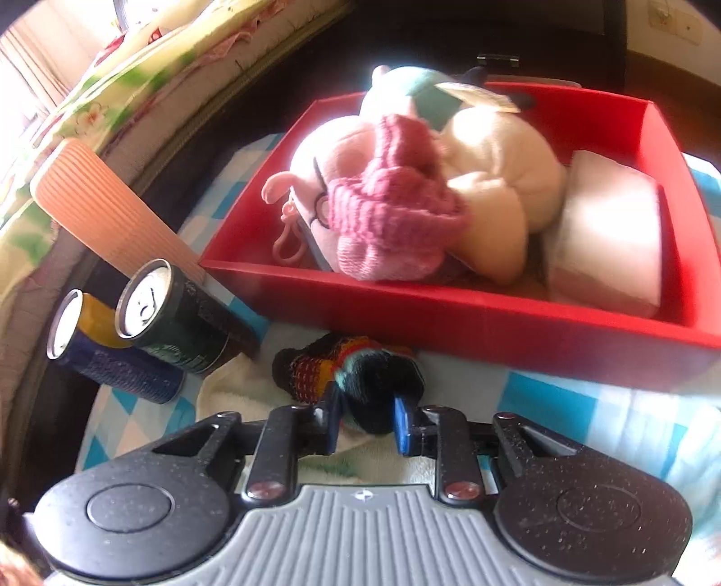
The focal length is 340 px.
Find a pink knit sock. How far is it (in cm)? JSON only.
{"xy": [387, 216], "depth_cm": 11.4}
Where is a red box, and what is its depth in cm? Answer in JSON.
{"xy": [450, 315], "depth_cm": 13.4}
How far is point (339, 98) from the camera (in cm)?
24.5
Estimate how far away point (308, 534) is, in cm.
4.6
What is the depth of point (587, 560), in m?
0.033
